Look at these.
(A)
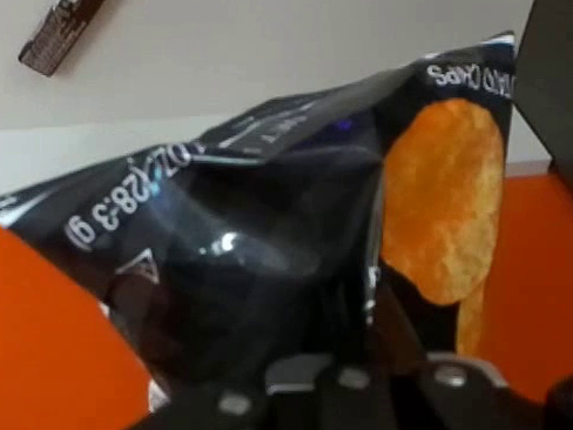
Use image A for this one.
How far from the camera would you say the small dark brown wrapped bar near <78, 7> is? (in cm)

68.5cm

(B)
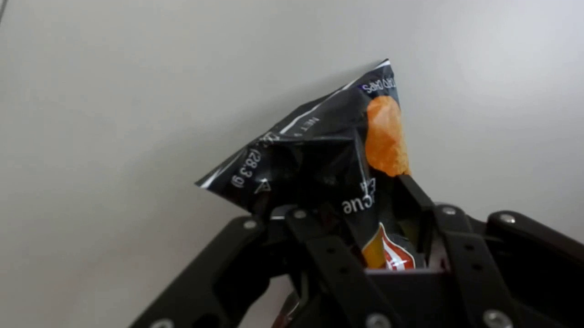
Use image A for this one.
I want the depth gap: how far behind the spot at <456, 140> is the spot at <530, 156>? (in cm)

66.9cm

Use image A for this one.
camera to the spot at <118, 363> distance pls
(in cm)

61.4cm

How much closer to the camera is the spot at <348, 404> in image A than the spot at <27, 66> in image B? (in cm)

5.1cm

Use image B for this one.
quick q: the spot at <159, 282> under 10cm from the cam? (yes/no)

No

